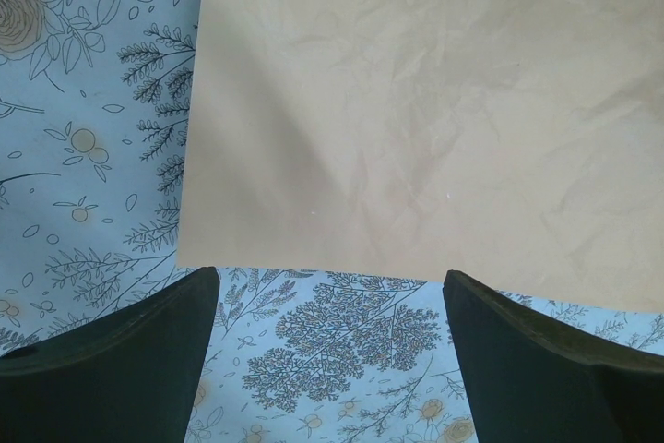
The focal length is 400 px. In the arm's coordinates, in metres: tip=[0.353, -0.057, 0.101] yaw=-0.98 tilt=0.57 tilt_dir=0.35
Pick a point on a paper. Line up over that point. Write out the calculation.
Paper: pixel (430, 137)
Where the gripper would land: (311, 207)
Error right in the image ≈ 0.069 m
Error up in the image ≈ 0.040 m
Image right, in the arm's axes = (cos(yaw), sin(yaw)) = (cos(-0.98), sin(-0.98)) = (0.557, -0.830)
Image up, in the arm's axes = (-sin(yaw), cos(yaw)) = (0.830, 0.557)
Move = error right × image right + error up × image up = 0.069 × (0.557, -0.830) + 0.040 × (0.830, 0.557) = (0.072, -0.035) m
New position = tip + move = (0.353, -0.057) + (0.072, -0.035) = (0.425, -0.092) m
Length of the move = √(0.072² + (-0.035)²) = 0.080 m
Lined up to begin with (within 0.02 m)? 0.080 ≥ 0.02, so no
